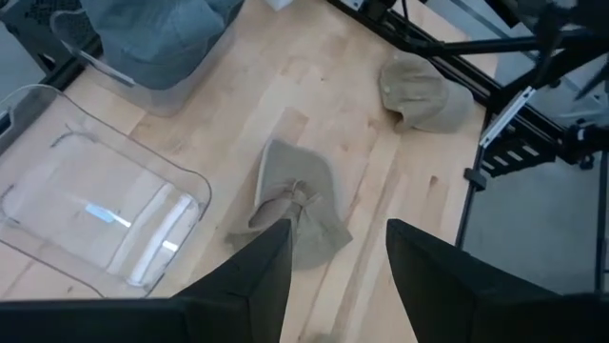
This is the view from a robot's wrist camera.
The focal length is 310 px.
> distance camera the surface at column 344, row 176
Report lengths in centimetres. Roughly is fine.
57 cm
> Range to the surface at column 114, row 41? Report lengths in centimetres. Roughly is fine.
39 cm
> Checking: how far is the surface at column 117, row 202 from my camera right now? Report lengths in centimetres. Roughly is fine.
44 cm
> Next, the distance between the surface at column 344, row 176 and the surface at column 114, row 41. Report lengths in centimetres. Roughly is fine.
40 cm
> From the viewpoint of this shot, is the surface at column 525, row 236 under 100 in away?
yes
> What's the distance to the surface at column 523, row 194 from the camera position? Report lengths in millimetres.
1888 mm
